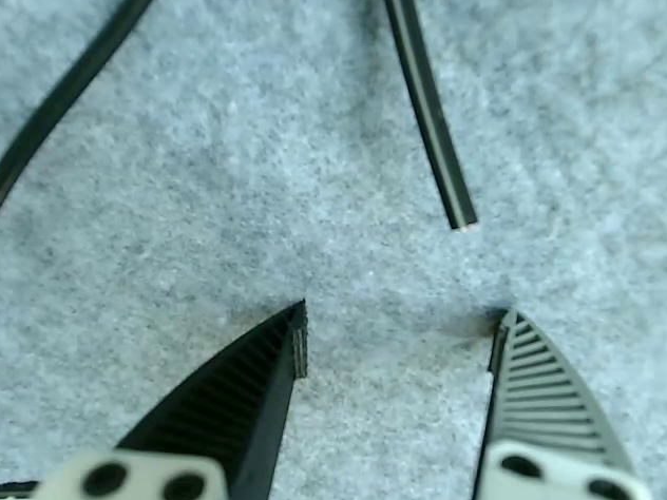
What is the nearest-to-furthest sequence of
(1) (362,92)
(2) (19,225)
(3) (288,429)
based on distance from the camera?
(1) (362,92) < (2) (19,225) < (3) (288,429)

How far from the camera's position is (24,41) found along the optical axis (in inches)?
3.64

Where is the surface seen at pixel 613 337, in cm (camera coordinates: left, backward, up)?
(-6.8, -11.6, -2.1)

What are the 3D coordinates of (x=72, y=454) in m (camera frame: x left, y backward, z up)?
(0.094, -0.172, -0.074)

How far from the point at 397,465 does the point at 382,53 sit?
127mm

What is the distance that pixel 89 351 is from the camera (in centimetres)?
14.0

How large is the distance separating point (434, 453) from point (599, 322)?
6.6cm

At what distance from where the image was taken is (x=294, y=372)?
0.389ft

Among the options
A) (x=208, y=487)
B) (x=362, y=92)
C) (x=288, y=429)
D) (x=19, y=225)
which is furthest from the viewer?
(x=288, y=429)

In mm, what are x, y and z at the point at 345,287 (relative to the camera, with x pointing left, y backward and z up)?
(-3, -117, -9)

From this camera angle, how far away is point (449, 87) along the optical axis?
0.289ft

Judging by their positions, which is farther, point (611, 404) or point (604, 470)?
point (611, 404)

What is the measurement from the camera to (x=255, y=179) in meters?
0.10

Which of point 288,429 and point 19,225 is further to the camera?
point 288,429

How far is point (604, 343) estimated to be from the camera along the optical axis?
11.8cm

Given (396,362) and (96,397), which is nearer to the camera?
(396,362)

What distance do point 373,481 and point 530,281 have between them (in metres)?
0.09

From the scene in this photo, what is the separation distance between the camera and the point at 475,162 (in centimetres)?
9.6

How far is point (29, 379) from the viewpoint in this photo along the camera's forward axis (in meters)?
0.15

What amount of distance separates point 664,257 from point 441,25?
6.9 cm

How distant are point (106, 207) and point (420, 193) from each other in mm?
72

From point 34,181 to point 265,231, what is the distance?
5.4 cm

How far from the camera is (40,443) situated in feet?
0.56
